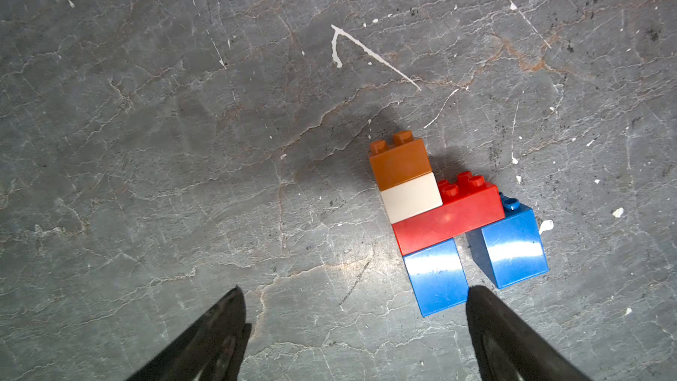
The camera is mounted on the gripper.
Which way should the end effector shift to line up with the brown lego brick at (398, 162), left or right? right
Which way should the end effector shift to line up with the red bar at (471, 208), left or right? right
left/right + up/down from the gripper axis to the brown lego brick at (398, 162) right 2.1 cm, up 2.6 cm
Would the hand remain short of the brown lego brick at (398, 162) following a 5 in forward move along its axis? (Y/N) N
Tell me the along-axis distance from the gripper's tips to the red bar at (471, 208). ~5.5 cm
